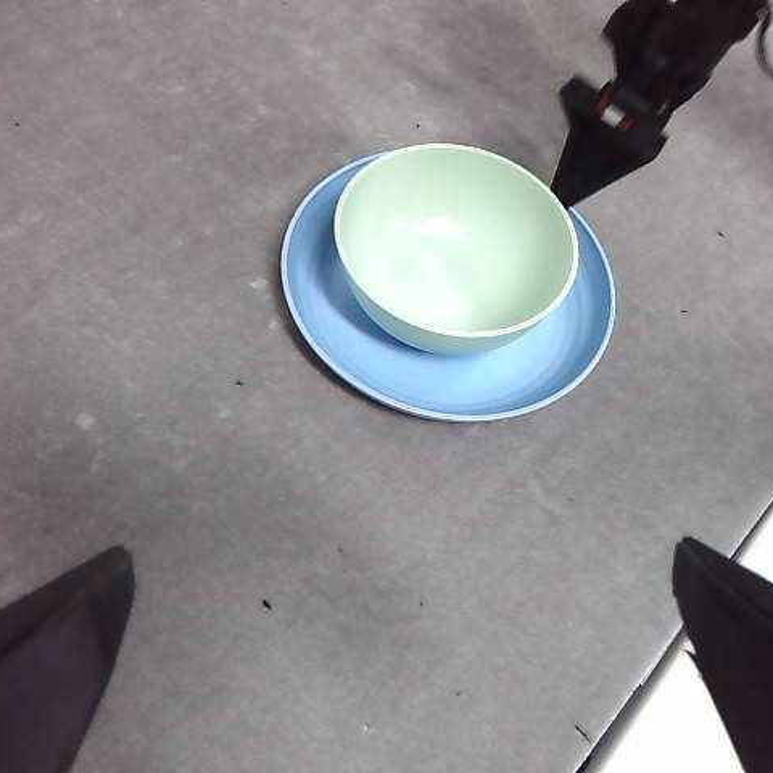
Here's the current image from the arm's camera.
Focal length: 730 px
Should the TCP slide left or right to align with the bowl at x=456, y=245?
Right!
does the blue plate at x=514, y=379 fall within 15 centimetres of gripper tips
Return a boolean.
False
Still short of the bowl after the jaws advance 20 centimetres straight ahead? Return a boolean.
True
